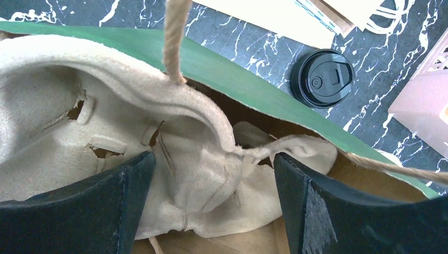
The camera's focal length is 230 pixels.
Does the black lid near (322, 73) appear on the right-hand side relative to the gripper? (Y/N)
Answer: Y
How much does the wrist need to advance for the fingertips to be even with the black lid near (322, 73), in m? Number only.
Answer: 0.188
